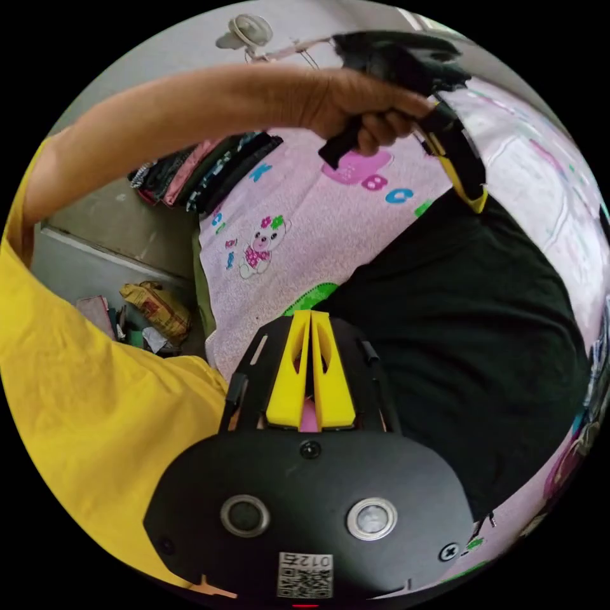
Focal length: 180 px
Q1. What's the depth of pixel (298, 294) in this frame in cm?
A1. 22.2 centimetres

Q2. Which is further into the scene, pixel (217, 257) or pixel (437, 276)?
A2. Pixel (217, 257)

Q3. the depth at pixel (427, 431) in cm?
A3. 10.9 centimetres

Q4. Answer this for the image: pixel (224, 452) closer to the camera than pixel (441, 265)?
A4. Yes

